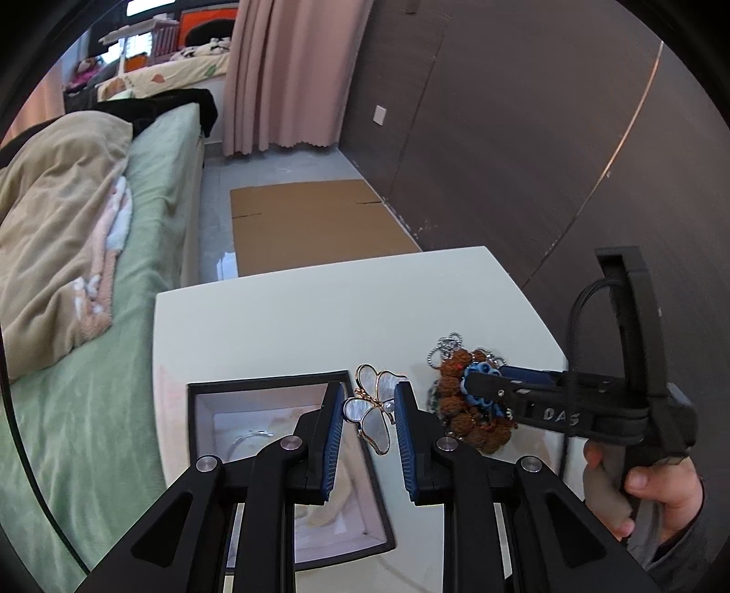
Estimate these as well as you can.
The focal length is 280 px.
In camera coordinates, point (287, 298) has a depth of 11 in.
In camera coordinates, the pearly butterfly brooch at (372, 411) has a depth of 5 in.
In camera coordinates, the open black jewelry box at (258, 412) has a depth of 8 in.
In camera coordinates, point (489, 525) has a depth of 2 in.
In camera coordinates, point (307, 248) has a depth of 38 in.
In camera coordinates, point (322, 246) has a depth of 39 in.
